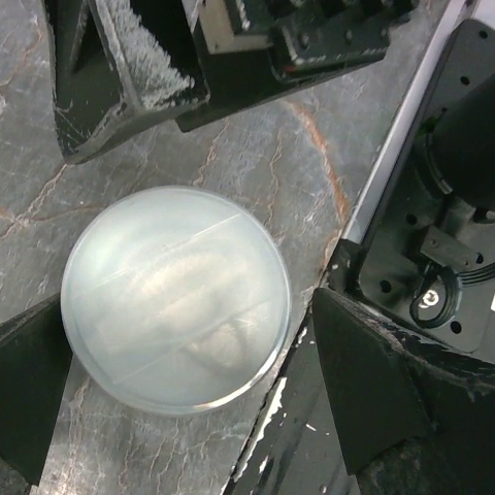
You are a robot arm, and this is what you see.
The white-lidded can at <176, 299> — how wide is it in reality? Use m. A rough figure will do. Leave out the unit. 0.07
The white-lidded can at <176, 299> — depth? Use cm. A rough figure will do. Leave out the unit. 12
